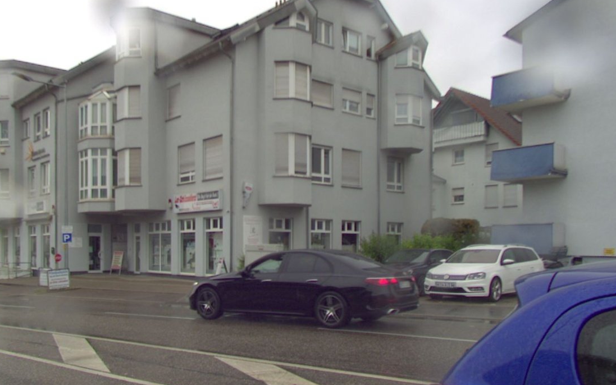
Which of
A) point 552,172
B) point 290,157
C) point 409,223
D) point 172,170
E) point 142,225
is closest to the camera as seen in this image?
point 552,172

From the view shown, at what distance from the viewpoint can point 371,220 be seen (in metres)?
27.8

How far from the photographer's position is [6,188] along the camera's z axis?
101ft

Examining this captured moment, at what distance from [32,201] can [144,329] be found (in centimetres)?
2294

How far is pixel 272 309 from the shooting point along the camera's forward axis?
10957mm

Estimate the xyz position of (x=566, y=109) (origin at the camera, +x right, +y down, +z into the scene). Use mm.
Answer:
(8848, -2714, 21337)

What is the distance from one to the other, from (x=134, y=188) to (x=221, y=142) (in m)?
5.14

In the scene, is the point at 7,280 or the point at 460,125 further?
the point at 460,125

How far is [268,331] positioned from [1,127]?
28.5 metres

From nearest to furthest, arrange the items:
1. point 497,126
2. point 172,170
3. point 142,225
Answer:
1. point 172,170
2. point 142,225
3. point 497,126

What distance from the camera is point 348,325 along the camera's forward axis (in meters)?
10.7

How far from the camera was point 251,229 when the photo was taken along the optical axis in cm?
2234

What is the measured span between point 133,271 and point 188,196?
6.56 m

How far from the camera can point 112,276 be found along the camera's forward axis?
1081 inches

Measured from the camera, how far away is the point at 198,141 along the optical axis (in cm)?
2387

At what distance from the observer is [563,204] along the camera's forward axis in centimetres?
2110

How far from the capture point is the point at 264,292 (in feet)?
35.7

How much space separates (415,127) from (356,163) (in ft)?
11.6

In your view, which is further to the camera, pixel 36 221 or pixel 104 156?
pixel 36 221

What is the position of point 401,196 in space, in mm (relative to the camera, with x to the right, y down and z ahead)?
(4683, 242, 29606)

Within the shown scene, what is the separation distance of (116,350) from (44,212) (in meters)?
8.06

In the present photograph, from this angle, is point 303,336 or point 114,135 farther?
point 114,135

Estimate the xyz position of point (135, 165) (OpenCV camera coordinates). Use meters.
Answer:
(-7.89, -1.24, 25.04)
